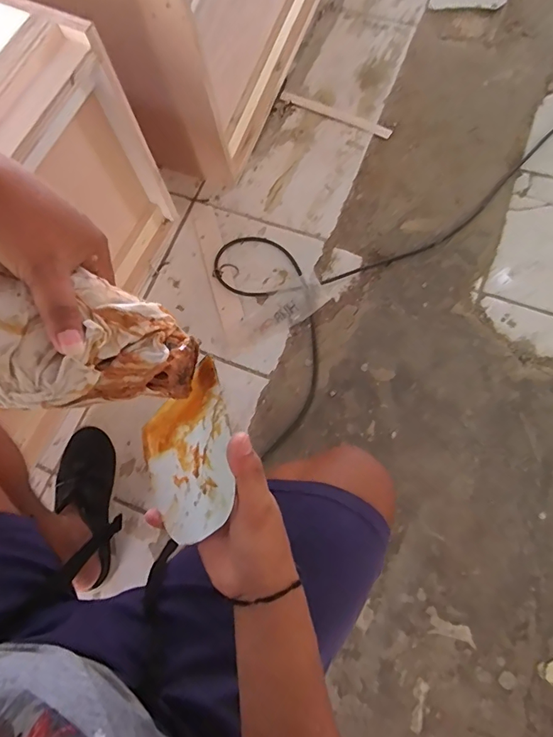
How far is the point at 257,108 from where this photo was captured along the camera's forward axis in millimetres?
946

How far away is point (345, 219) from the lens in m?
0.90

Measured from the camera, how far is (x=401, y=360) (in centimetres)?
80.6

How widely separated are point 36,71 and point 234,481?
55.8 cm

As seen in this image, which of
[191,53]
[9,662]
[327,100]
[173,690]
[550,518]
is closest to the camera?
[9,662]

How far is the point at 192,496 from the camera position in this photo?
34.7 cm

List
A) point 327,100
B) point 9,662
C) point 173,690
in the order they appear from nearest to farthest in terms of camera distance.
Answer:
point 9,662, point 173,690, point 327,100

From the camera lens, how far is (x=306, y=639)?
308 mm

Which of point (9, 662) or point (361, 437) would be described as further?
point (361, 437)

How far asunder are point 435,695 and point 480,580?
7.06 inches

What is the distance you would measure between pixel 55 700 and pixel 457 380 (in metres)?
0.71

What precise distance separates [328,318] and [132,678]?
2.047 ft

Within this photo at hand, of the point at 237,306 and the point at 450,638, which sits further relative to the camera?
the point at 237,306

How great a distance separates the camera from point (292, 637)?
30.9 centimetres

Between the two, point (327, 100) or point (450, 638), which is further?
point (327, 100)

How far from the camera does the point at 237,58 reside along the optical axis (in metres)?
0.84

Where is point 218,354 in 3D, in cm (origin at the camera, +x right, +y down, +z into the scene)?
(-11.0, -2.7, 83.6)

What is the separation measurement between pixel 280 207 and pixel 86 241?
2.213ft

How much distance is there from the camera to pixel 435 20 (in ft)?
3.48

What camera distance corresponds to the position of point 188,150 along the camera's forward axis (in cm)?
90.5

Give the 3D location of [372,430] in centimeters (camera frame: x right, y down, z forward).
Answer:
(16.9, 11.0, 77.5)

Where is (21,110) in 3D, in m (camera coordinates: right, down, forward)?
(-0.302, -0.307, 0.524)

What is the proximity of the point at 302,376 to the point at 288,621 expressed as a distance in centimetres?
52.5
